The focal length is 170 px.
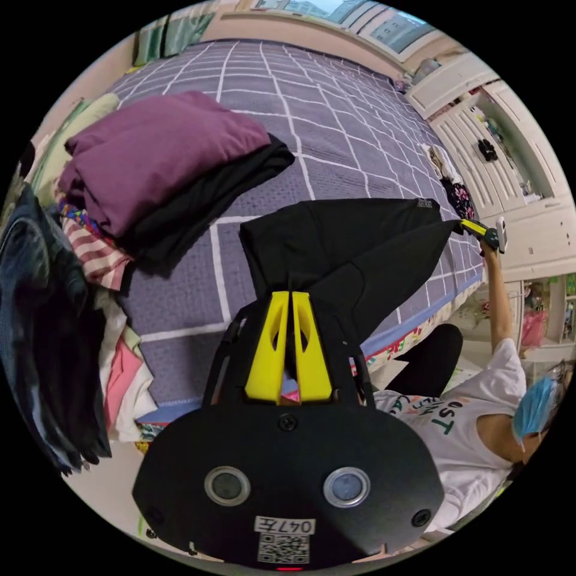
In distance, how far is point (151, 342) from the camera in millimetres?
181

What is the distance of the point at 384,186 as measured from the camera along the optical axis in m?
0.375

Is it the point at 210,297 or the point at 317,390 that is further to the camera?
the point at 210,297

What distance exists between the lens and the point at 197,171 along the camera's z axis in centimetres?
14.0

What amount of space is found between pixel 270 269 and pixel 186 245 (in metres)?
0.128

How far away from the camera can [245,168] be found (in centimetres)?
20.9

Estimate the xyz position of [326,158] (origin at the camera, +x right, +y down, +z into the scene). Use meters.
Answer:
(0.085, -0.305, 0.309)

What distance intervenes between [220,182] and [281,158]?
13.6cm

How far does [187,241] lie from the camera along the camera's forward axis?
20.8 cm

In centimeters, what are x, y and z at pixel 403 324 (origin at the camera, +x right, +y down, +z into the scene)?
(27.4, 8.0, 34.6)

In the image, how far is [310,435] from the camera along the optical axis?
0.137 ft

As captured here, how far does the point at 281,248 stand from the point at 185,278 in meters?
0.143

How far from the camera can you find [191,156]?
121mm

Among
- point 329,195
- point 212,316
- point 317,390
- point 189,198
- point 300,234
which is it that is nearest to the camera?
point 317,390

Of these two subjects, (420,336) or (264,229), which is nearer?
(264,229)

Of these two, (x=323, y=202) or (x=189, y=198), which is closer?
(x=189, y=198)

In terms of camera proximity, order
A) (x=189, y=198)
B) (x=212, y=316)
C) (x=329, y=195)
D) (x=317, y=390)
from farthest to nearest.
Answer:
(x=329, y=195) → (x=212, y=316) → (x=189, y=198) → (x=317, y=390)

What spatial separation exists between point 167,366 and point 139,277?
131 mm

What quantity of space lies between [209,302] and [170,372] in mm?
119

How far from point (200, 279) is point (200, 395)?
16.6 centimetres

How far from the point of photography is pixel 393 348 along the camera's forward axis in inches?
13.28

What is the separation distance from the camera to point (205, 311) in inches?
8.34

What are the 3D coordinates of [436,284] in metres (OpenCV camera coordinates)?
(0.497, -0.023, 0.441)
